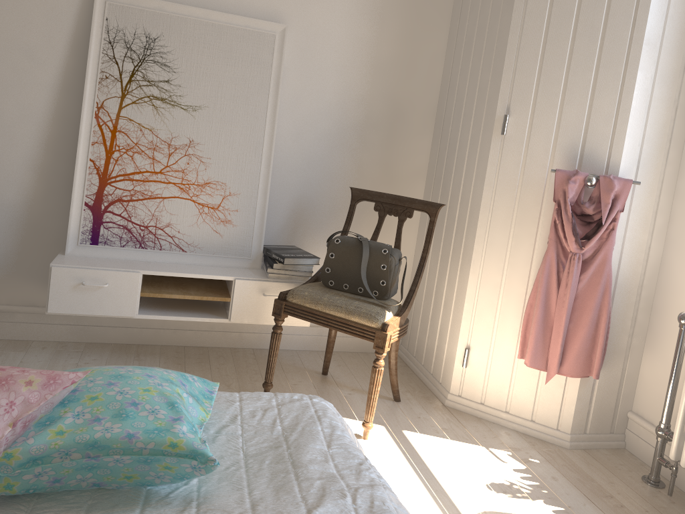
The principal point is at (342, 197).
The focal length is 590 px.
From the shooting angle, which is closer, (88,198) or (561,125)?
(561,125)

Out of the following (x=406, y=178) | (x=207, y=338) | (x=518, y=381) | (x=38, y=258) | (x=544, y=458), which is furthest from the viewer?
(x=406, y=178)

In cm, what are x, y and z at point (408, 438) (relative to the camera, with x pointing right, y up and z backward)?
(26, -93, -229)

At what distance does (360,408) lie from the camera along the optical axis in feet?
8.16

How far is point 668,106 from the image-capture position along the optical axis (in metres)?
2.32

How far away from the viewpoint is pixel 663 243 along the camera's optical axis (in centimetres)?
240

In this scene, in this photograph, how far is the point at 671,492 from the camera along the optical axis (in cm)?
214

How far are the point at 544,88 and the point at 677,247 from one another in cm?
82

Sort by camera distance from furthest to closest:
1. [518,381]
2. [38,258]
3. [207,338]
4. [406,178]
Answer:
[406,178], [207,338], [38,258], [518,381]

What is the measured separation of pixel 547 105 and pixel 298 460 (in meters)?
1.85

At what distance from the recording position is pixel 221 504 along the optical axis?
89 cm

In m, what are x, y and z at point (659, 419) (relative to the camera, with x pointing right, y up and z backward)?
(1.26, -0.88, -2.33)

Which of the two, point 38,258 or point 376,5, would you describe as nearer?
point 38,258

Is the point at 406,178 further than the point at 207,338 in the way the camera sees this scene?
Yes

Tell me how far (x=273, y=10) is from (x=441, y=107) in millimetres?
974

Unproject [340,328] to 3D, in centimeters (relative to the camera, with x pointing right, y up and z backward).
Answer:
(-1, -51, -230)

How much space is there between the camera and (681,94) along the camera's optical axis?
7.64ft

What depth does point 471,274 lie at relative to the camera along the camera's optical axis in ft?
8.49

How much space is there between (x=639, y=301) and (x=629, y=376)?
1.04 feet

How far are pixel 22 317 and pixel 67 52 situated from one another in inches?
47.7

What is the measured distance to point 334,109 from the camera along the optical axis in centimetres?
295

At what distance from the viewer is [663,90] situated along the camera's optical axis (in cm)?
230

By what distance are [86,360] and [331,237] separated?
3.93ft
